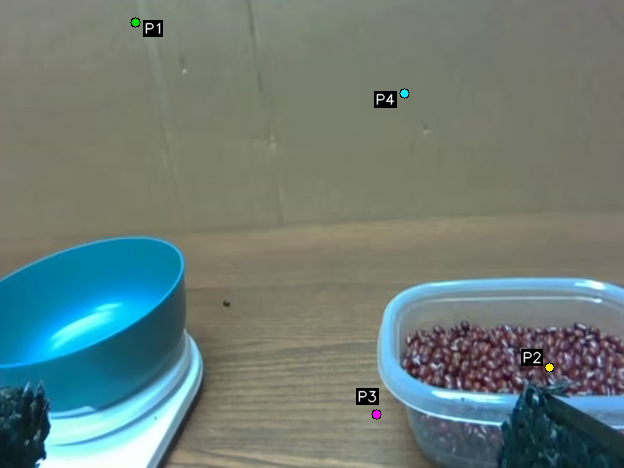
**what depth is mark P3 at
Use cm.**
33.4 cm

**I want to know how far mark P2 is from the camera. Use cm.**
29.1 cm

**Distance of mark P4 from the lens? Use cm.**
55.9 cm

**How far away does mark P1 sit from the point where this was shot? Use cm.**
57.3 cm

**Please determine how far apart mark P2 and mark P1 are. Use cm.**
56.9 cm

